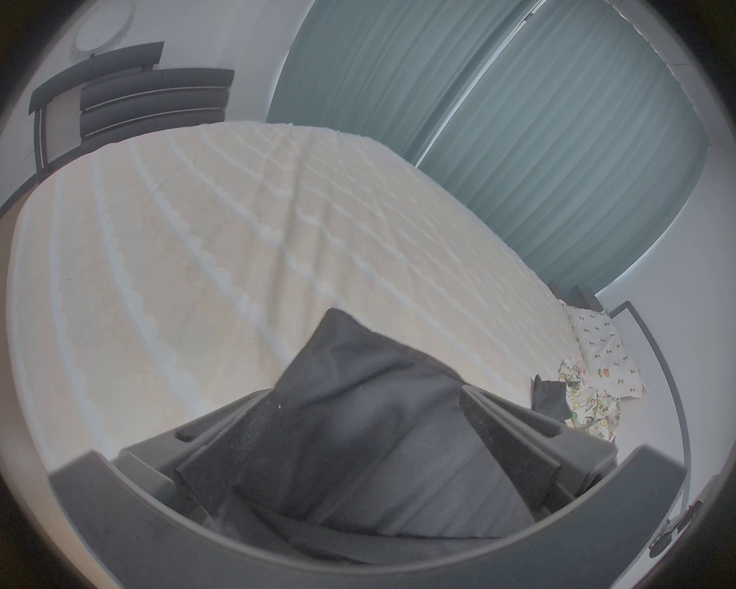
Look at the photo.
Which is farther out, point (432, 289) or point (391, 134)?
point (391, 134)
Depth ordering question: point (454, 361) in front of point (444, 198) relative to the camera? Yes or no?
yes
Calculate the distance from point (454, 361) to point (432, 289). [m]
0.118
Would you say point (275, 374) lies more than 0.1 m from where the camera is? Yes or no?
yes
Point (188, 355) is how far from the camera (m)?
0.111
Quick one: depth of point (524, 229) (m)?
1.180
